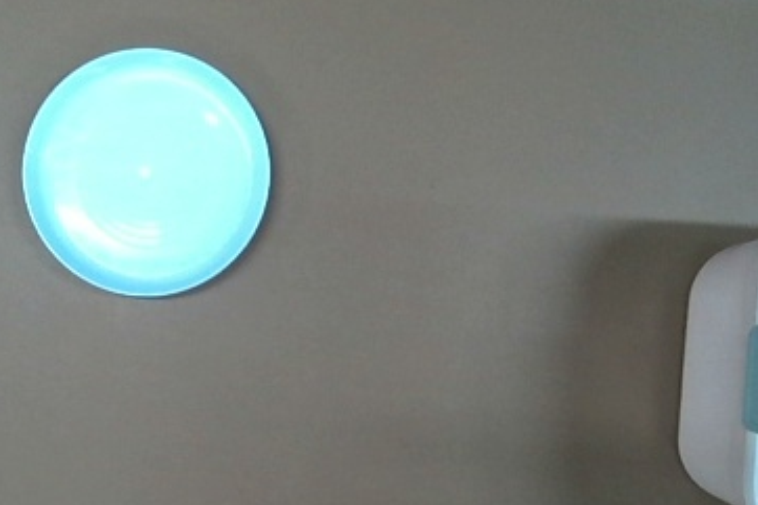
(1) Could a parallel gripper set to 81 millimetres close around the blue plate? (Y/N)
Solution: N
(2) Guess how far the blue plate is from the lens. (in mm) No need to be exact.
Solution: Maybe 621 millimetres.
